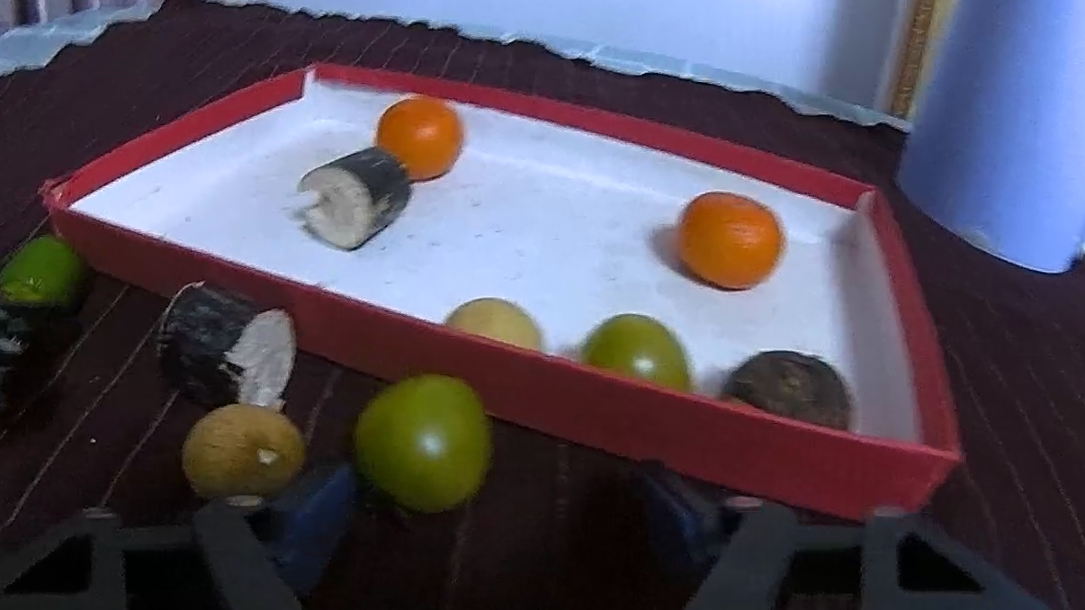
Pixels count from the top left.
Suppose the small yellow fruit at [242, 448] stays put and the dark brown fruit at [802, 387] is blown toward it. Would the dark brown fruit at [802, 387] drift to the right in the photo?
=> no
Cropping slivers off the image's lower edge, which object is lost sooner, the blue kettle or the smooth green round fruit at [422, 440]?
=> the smooth green round fruit
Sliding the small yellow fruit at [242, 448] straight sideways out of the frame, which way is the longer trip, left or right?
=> right
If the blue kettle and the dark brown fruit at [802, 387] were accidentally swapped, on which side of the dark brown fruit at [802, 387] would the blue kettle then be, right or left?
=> left
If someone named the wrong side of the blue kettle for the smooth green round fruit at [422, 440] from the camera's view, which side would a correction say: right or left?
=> left
